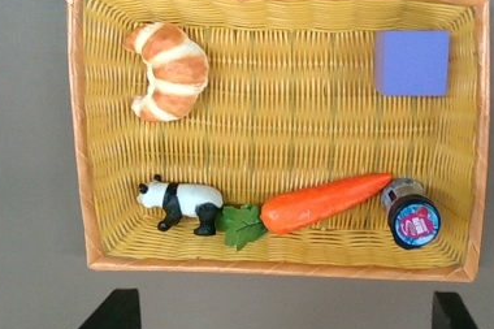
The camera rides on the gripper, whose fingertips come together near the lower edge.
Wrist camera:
Query: Is the orange-yellow tray basket at <273, 61> left or right of the robot hand?
Result: left
Query: How much does the wrist need to advance for the fingertips to be even with the orange-yellow tray basket at <273, 61> (cm)?
Result: around 37.9 cm
